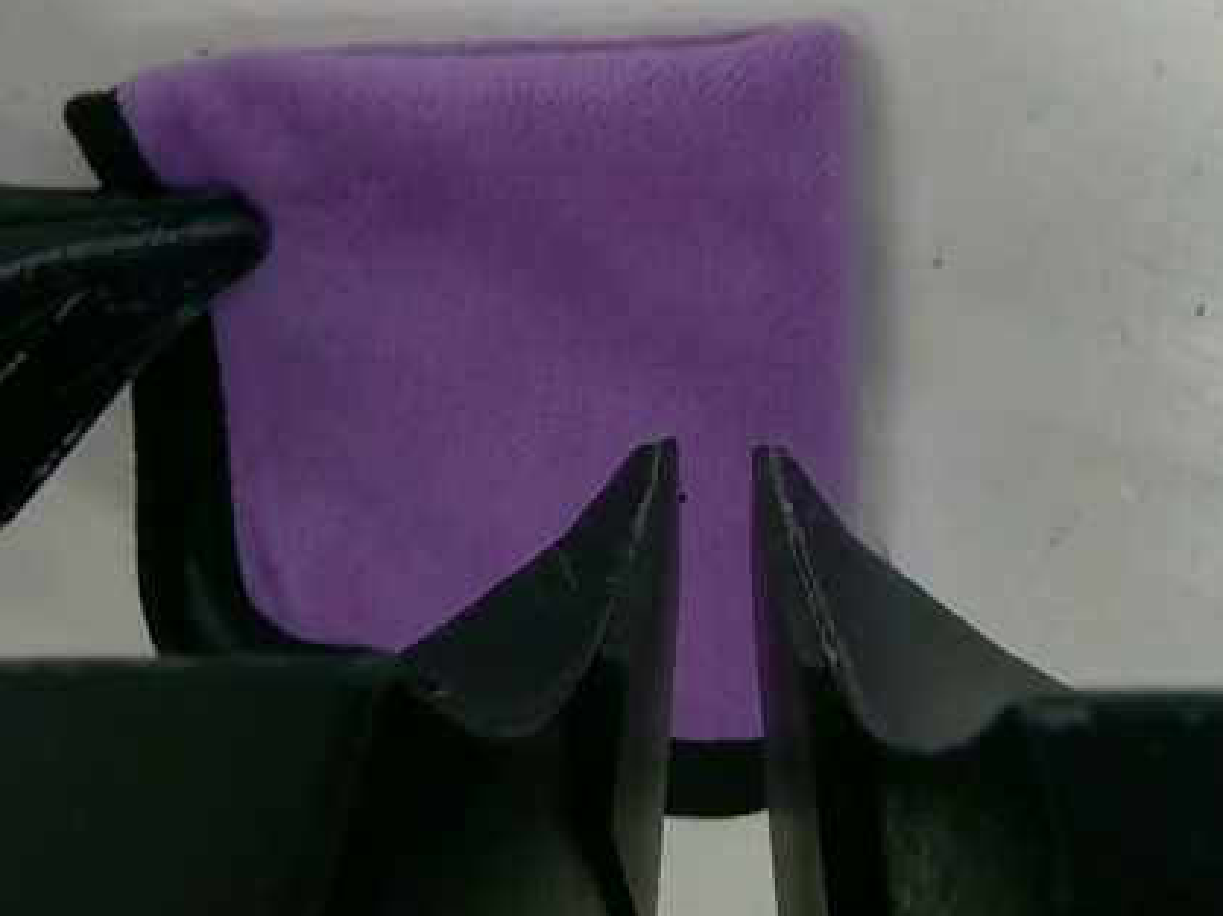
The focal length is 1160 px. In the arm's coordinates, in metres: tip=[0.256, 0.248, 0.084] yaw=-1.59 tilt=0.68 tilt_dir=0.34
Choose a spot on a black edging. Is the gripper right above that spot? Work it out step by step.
Black edging: pixel (194, 595)
Where the gripper would land: (812, 348)
Error right in the picture ≈ -0.132 m
Error up in the picture ≈ -0.062 m
Picture right, in the arm's axes = (cos(yaw), sin(yaw)) = (cos(-1.59), sin(-1.59)) = (-0.019, -1.000)
Picture up, in the arm's axes = (-sin(yaw), cos(yaw)) = (1.000, -0.019)
Move = error right × picture right + error up × picture up = -0.132 × (-0.019, -1.000) + (-0.062) × (1.000, -0.019) = (-0.059, 0.133) m
Target = tip + move = (0.256, 0.248) + (-0.059, 0.133) = (0.197, 0.381) m
Distance to move = √((-0.059)² + 0.133²) = 0.145 m
Lined up (within 0.02 m)? 0.145 ≥ 0.02, so no
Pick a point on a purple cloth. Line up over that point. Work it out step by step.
Purple cloth: pixel (560, 256)
Where the gripper would land: (812, 348)
Error right in the picture ≈ -0.046 m
Error up in the picture ≈ 0.015 m
Picture right, in the arm's axes = (cos(yaw), sin(yaw)) = (cos(-1.59), sin(-1.59)) = (-0.019, -1.000)
Picture up, in the arm's axes = (-sin(yaw), cos(yaw)) = (1.000, -0.019)
Move = error right × picture right + error up × picture up = -0.046 × (-0.019, -1.000) + 0.015 × (1.000, -0.019) = (0.016, 0.046) m
Target = tip + move = (0.256, 0.248) + (0.016, 0.046) = (0.272, 0.294) m
Distance to move = √(0.016² + 0.046²) = 0.049 m
Lined up already (within 0.02 m)? 0.049 ≥ 0.02, so no
